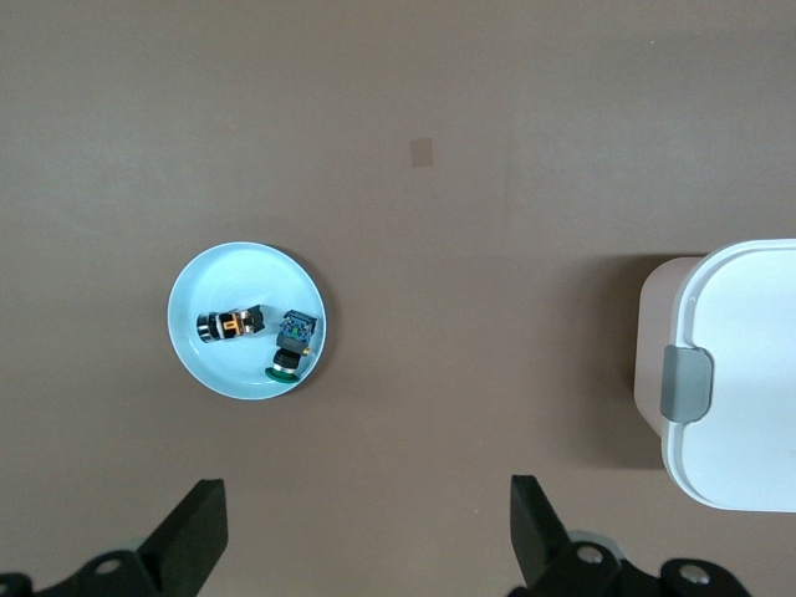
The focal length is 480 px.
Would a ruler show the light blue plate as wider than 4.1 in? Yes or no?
Yes
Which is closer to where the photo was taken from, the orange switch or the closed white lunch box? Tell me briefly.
The closed white lunch box is closer.
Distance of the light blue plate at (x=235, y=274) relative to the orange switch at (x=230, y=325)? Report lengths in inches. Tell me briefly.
The distance is about 2.5 in.
